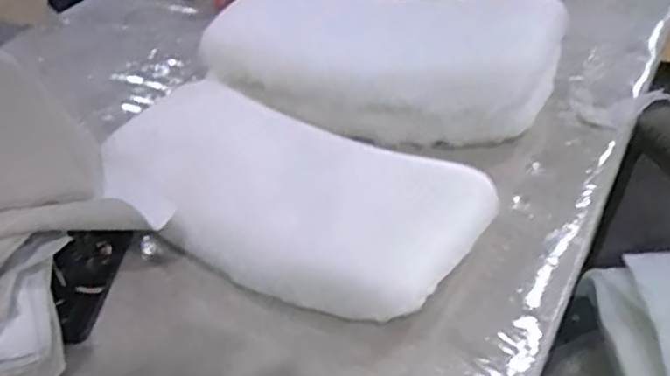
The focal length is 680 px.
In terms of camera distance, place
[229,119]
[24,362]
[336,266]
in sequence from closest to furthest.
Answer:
[24,362] → [336,266] → [229,119]

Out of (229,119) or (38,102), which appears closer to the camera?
(38,102)

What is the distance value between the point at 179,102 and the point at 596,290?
0.825m

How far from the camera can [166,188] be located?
75.9cm

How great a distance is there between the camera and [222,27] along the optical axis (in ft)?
3.159

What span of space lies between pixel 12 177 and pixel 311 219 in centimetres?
31.1

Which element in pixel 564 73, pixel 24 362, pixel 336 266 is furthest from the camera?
pixel 564 73

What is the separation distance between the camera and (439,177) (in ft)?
2.258

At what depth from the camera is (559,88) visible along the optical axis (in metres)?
0.938

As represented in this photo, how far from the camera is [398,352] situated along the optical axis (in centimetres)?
63.8

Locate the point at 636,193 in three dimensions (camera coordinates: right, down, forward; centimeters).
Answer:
(80.0, 1.5, 181.7)

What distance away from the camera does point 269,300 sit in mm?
690

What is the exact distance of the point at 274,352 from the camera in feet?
2.117

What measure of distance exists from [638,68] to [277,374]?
727mm

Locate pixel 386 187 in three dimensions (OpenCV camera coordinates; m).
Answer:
(0.052, 0.000, 0.700)

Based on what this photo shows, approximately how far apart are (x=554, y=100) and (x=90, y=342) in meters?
0.666

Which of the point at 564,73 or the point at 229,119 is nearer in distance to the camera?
the point at 229,119

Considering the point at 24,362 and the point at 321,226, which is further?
the point at 321,226

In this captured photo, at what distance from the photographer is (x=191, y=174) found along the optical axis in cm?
77.0

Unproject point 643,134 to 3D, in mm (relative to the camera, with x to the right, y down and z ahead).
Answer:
(617, -108, 1369)

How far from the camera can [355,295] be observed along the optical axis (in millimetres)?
657

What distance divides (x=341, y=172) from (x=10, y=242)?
344 mm

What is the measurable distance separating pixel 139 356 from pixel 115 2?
0.806 metres
